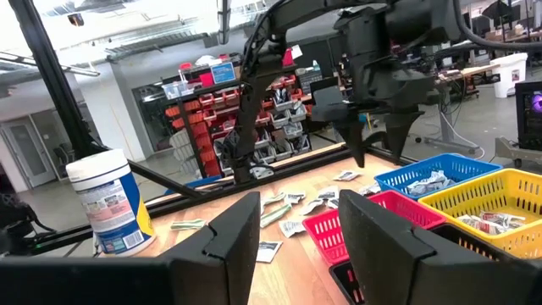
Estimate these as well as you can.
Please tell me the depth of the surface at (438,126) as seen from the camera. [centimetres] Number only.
342.6

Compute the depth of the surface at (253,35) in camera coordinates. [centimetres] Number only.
50.7

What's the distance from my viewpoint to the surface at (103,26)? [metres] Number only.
4.028

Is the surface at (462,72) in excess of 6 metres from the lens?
Nope.

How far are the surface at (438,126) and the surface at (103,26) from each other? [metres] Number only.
4.875

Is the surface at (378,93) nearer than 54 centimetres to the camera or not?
Yep.

